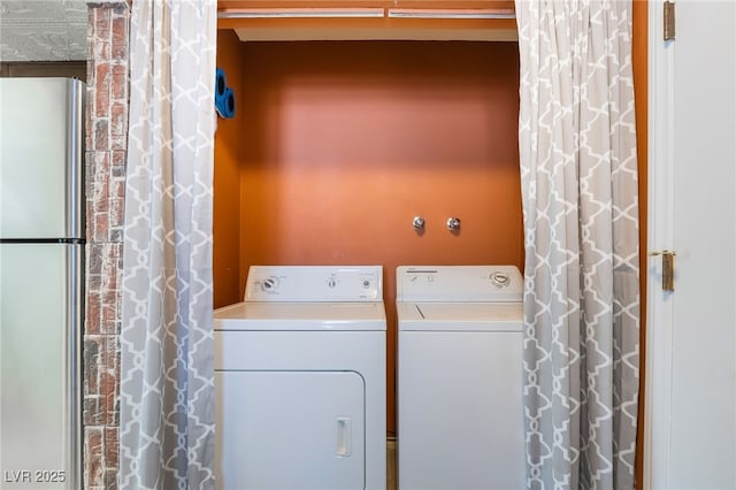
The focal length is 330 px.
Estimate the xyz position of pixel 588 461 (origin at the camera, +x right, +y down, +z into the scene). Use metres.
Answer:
(0.83, 0.82, 1.24)

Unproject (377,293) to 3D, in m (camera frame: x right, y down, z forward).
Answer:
(0.06, 0.28, 1.89)

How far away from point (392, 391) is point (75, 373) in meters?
1.55

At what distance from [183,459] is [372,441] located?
0.75 m

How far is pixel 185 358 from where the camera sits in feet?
4.25

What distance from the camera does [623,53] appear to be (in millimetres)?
1236

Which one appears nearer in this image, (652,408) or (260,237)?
(652,408)

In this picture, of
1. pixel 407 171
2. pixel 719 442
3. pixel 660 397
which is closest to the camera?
pixel 719 442

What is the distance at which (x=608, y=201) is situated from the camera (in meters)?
1.21

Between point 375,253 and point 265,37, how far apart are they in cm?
143

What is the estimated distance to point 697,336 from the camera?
1.04 meters

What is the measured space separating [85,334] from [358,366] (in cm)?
111

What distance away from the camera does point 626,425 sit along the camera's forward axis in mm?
1220

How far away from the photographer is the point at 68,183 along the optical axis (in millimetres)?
1362

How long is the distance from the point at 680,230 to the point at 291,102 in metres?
2.01

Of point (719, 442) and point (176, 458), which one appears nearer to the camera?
point (719, 442)

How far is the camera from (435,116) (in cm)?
207

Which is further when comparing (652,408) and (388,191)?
(388,191)

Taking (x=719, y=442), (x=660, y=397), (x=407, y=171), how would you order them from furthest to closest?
(x=407, y=171) > (x=660, y=397) > (x=719, y=442)

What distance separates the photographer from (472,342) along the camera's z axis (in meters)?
1.29

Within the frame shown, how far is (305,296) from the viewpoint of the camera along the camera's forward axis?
1.86m

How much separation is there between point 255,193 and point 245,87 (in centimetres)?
67

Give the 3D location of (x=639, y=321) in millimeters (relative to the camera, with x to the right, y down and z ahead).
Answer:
(1009, 284, 1221)
